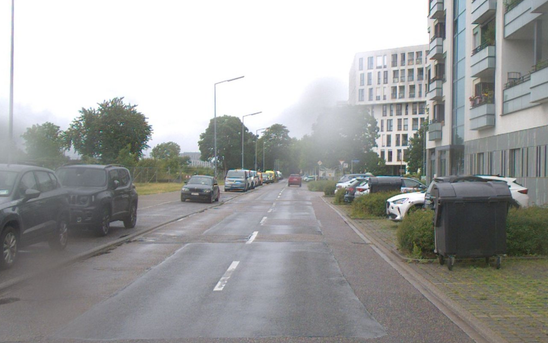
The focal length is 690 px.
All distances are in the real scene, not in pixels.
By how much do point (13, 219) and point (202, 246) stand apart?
5541mm

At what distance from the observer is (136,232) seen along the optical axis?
63.7ft

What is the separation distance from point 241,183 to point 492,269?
50.8 m

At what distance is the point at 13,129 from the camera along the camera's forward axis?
2529 cm

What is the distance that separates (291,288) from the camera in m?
9.83

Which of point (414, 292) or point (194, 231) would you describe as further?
point (194, 231)

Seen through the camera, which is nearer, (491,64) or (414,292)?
(414,292)

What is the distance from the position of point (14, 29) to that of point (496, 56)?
2237 cm

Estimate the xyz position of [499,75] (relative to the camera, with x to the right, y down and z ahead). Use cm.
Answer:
(1116, -451, 3345)

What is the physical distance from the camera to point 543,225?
1308 cm

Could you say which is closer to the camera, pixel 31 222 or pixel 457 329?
pixel 457 329

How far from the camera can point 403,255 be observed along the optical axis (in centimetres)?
1432

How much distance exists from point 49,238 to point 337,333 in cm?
781

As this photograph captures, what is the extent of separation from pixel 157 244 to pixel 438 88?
3382cm

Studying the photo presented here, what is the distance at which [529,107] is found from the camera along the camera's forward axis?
29.2 metres

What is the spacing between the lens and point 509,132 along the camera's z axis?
31.8 meters

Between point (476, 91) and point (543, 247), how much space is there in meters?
26.8

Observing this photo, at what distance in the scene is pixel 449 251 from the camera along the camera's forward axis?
466 inches

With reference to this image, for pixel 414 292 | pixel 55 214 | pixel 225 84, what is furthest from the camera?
pixel 225 84

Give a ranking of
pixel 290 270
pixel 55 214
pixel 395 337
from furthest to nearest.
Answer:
pixel 55 214
pixel 290 270
pixel 395 337

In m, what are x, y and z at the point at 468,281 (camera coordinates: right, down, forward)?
(3.14, 1.70, 10.96)

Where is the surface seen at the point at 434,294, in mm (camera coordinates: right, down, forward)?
(2313, 1683, 9763)

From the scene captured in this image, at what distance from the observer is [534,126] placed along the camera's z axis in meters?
28.5
